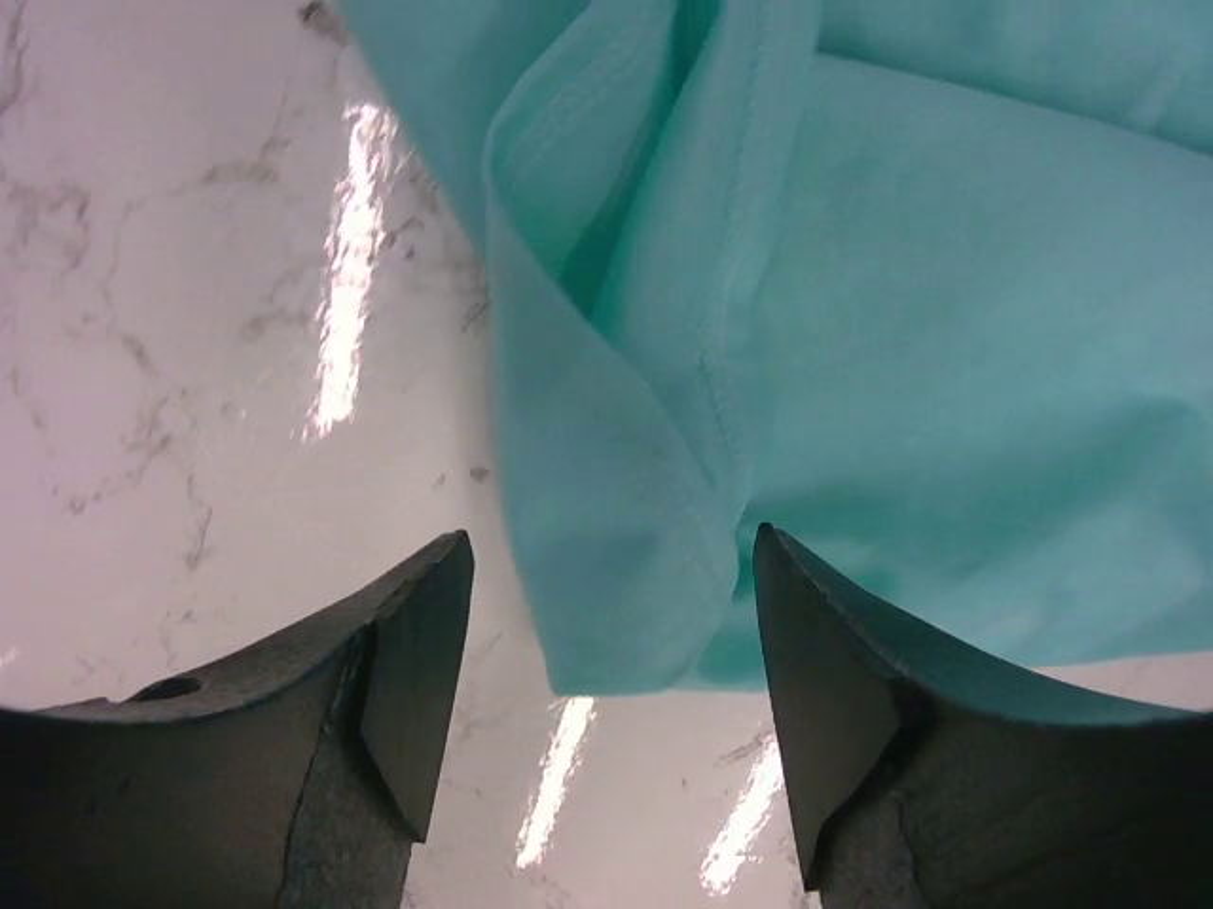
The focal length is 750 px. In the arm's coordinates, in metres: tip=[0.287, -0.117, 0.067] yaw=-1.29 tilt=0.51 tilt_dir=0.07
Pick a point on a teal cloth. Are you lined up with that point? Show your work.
Teal cloth: at (615, 606)
Where the gripper would land: (597, 497)
Gap right in the picture: about 0.004 m
Gap up in the picture: about -0.028 m
Picture right, in the arm's axes = (cos(yaw), sin(yaw)) = (cos(-1.29), sin(-1.29)) = (0.277, -0.961)
Picture up, in the arm's axes = (-sin(yaw), cos(yaw)) = (0.961, 0.277)
Move = gap right * picture right + gap up * picture up = 0.004 * (0.277, -0.961) + (-0.028) * (0.961, 0.277) = (-0.026, -0.012) m
Target = tip + move = (0.287, -0.117) + (-0.026, -0.012) = (0.261, -0.129) m
Distance to move = sqrt((-0.026)^2 + (-0.012)^2) = 0.029 m
Lined up (within 0.02 m)? 0.029 >= 0.02, so no
